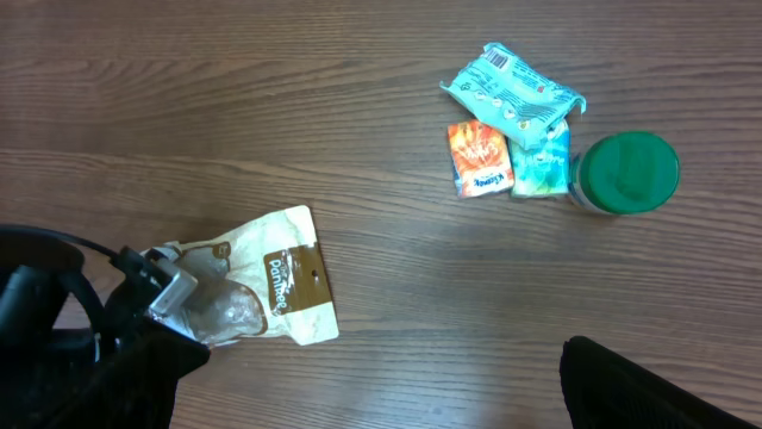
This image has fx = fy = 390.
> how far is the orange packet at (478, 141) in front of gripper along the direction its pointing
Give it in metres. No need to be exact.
0.30m ahead.
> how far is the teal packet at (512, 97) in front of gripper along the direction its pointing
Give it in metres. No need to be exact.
0.30m ahead.
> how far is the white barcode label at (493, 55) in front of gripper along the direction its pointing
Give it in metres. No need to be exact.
0.34m ahead.
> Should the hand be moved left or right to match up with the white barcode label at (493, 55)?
Right, as far as I can tell.
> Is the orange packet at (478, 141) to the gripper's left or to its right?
Right for the orange packet at (478, 141).
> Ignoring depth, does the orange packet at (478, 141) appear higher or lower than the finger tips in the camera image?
In the camera image, the orange packet at (478, 141) appears higher than the finger tips.
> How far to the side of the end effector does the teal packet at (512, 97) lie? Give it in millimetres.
Approximately 125mm to the right.
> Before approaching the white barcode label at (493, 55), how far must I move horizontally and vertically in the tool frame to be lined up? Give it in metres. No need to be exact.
It's 0.11m to the right and 0.05m up.
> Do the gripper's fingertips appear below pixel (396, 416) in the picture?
No.
